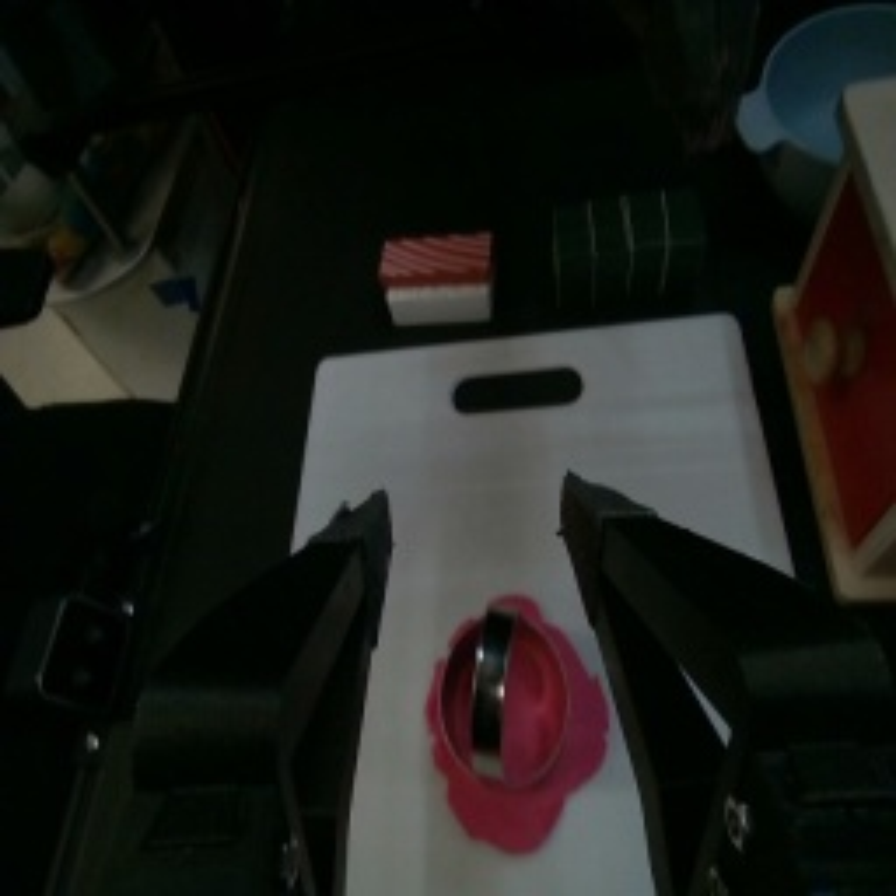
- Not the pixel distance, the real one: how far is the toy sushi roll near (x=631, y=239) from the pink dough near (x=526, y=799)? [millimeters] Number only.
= 244
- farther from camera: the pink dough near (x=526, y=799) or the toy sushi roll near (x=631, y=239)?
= toy sushi roll
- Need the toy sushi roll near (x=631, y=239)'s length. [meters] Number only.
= 0.089
